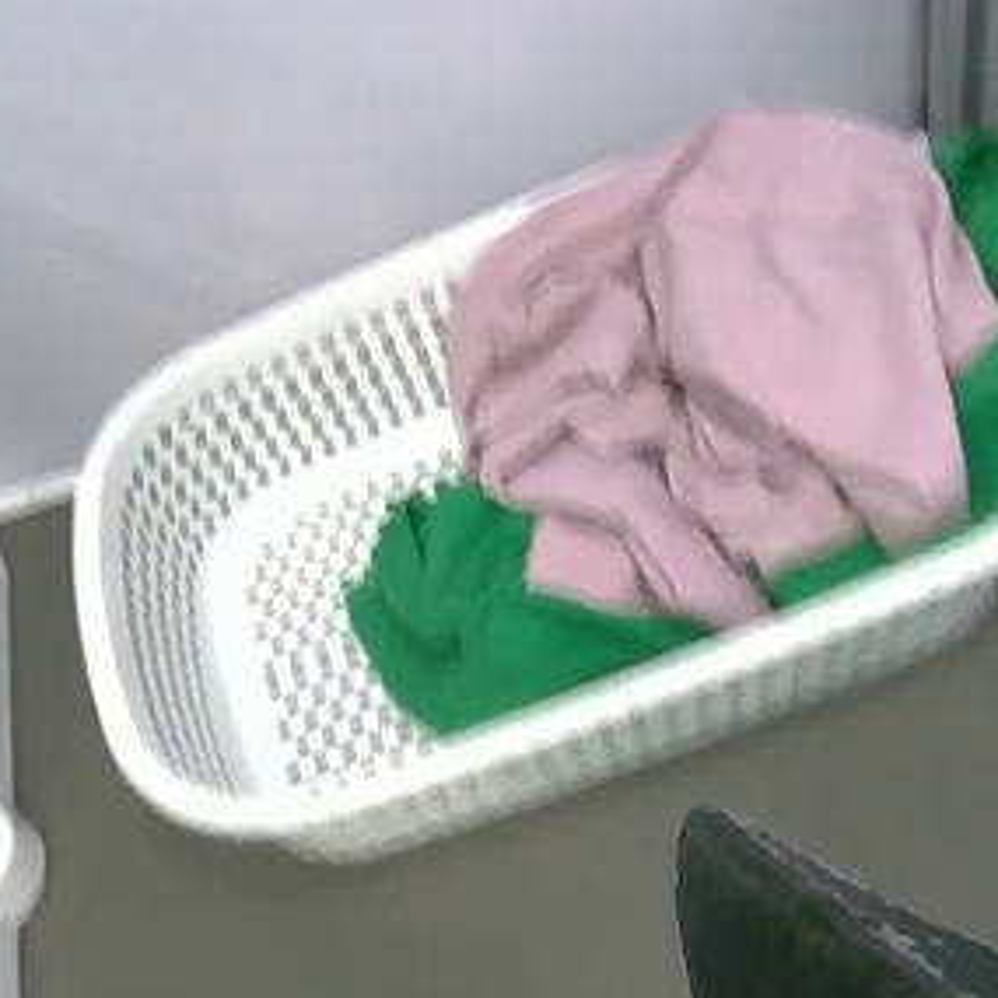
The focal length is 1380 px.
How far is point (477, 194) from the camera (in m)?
0.627
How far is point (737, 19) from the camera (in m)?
0.582
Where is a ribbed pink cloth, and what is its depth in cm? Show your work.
Pixel: (705, 358)
Endpoints: (483, 486), (975, 258)
Span in pixels = √((975 − 483)² + (486 − 258)²) = 542 px
Real span ≈ 18.8 cm
Distance from the camera = focal length × real span ÷ span in pixels = 1380 × 18.8 ÷ 542 = 47.9 cm
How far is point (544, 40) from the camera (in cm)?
57.3
